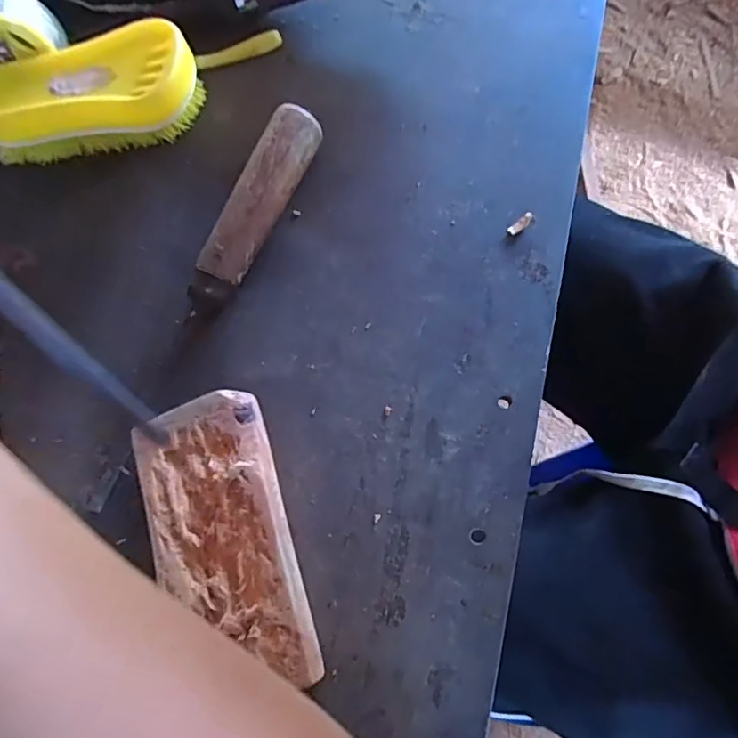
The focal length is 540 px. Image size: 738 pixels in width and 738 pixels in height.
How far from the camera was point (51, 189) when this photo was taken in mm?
345

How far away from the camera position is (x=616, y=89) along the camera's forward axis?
4.137 ft

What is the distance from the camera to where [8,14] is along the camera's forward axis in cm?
31.8

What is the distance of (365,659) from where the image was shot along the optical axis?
24.5 centimetres

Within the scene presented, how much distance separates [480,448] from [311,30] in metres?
0.29

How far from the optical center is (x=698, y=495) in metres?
0.37

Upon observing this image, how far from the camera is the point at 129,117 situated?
0.32 m

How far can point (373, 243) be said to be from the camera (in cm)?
31.6

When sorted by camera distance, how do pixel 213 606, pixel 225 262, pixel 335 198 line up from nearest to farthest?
1. pixel 213 606
2. pixel 225 262
3. pixel 335 198

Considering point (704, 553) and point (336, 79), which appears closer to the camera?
point (336, 79)

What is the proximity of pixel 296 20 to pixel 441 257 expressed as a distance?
0.19 m

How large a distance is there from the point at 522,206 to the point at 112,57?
0.810ft

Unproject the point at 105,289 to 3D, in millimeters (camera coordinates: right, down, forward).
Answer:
(-150, -45, 324)

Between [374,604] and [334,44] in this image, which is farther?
[334,44]

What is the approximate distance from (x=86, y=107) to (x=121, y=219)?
60 millimetres

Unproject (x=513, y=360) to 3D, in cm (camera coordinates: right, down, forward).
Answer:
(7.7, -0.4, 28.4)

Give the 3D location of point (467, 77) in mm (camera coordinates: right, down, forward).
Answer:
(63, -182, 346)

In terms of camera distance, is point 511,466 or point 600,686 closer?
point 511,466

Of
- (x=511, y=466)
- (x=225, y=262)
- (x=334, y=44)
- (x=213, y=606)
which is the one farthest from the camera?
(x=334, y=44)

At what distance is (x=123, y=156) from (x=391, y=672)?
33.0 cm

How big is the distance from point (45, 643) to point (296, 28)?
0.37 meters

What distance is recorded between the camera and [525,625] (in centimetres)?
35.8

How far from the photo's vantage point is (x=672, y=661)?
1.128 ft
